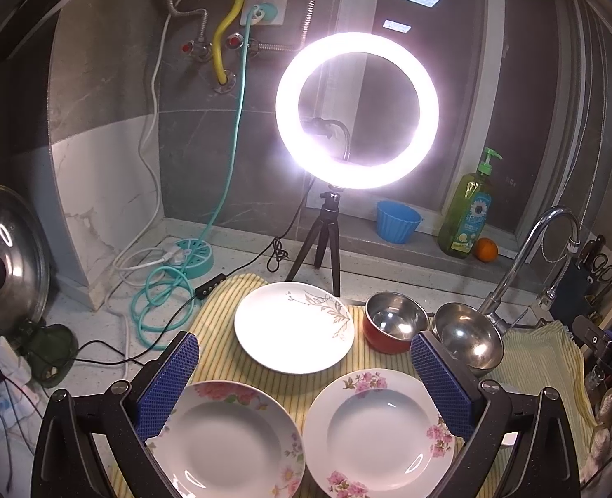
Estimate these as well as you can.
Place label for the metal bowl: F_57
Operator: Roughly how far is the flowered plates at pixel (378, 439) from the spot at (333, 299) in the actual scene (centimeters)? A rough figure will do.
Robot: 24 centimetres
Operator: Guess how far the spot at (333, 299) is from the lens. I need it in centimeters. A rough figure will do.
Robot: 42 centimetres
Operator: Give the depth of the spot at (149, 194) relative to the camera. I need it in centimeters. A rough figure will do.
Robot: 51 centimetres
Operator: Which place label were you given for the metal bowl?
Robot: The place label for the metal bowl is F_57.
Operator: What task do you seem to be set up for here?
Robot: Handling plates and bowls
Operator: Let me know whether the flowered plates at pixel (378, 439) is farther from the camera than 20 centimetres.
Robot: yes
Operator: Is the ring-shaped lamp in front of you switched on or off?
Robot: Switched on
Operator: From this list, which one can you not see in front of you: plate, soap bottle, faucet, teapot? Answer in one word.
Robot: Teapot
